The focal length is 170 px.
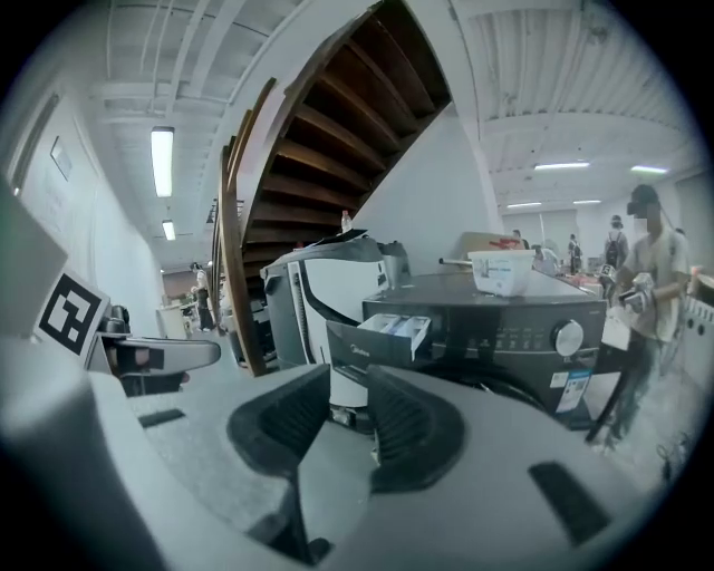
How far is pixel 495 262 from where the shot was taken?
0.293 m

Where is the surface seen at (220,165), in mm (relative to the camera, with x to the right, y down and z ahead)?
(-1189, -1101, 1113)

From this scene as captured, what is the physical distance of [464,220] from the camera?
4.541ft

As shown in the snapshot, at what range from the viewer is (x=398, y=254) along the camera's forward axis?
1.368m

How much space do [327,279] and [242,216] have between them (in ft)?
3.520

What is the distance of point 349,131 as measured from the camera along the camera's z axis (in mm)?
1094

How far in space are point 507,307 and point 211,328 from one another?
4.916 m

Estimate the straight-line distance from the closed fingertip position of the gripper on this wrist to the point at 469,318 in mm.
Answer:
304

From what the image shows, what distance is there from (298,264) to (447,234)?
1460 mm

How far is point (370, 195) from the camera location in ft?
5.757

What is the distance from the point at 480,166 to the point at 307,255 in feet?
5.961

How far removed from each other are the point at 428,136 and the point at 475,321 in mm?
1961

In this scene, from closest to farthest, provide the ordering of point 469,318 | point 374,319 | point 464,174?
1. point 469,318
2. point 374,319
3. point 464,174

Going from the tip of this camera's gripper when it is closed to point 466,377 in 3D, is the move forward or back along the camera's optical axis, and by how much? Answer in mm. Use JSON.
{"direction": "forward", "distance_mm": 180}

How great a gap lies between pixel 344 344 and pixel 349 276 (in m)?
0.409

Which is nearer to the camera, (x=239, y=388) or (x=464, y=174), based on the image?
(x=239, y=388)

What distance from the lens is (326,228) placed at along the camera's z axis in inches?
76.65

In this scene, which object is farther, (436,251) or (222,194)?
(436,251)

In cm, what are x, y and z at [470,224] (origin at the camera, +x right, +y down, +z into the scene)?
(115.6, -58.8, 137.0)

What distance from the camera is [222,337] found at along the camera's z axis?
2720 millimetres

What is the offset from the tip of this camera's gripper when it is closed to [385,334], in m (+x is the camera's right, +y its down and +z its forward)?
(0.064, 0.026, 0.159)

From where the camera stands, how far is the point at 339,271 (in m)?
0.704

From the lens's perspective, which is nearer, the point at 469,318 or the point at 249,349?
the point at 469,318

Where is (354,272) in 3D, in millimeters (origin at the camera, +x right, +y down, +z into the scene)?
(17, -55, 714)

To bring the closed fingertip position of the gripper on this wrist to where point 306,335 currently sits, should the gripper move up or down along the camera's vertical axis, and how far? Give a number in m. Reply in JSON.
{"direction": "down", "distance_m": 0.188}

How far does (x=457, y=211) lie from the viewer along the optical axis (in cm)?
139.2

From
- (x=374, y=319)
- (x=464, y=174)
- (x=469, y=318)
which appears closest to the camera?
(x=469, y=318)
